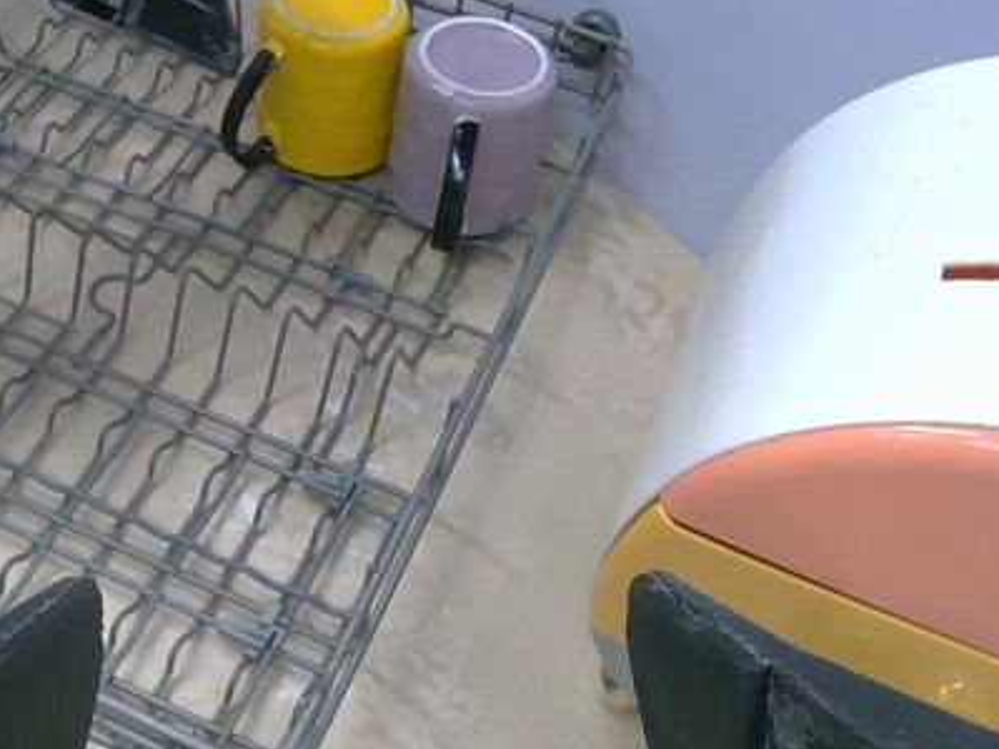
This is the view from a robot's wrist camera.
the yellow cup near (321, 73) L/R: Left
the mauve cup near (471, 129) L/R: Right
camera range to the mauve cup near (471, 129): 0.500 meters
